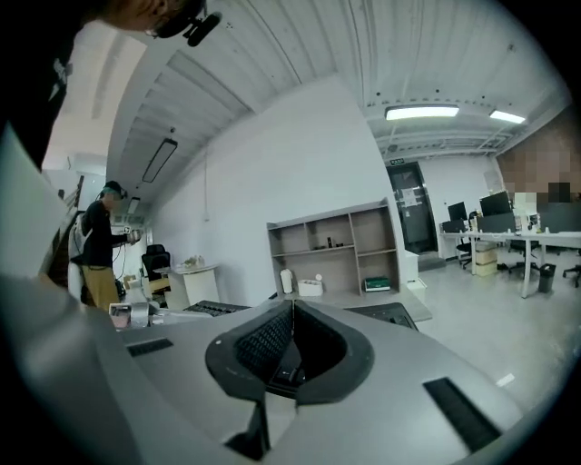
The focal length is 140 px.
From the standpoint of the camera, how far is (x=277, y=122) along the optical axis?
1.244 metres

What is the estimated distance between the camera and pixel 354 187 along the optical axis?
93.8 cm

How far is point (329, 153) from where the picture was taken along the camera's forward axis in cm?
101.5

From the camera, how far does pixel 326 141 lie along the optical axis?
1.028 m

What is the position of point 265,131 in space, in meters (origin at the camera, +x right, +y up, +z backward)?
(-0.295, 1.118, -1.302)

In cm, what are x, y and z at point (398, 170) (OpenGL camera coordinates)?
(254.8, 149.3, -265.5)

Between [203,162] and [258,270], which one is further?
[203,162]

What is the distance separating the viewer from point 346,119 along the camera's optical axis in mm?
956

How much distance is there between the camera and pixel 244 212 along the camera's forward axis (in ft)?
4.487

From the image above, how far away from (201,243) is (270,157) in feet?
4.861

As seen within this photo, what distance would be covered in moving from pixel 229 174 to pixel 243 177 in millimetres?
273

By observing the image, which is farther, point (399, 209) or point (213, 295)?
point (399, 209)

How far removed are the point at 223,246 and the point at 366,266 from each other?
4.808 ft

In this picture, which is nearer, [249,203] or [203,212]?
[249,203]

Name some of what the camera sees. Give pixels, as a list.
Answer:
- keyboard [386, 312]

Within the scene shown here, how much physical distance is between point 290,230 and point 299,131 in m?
0.950

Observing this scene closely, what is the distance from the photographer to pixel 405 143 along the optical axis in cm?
211.3

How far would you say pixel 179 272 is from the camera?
1.027m
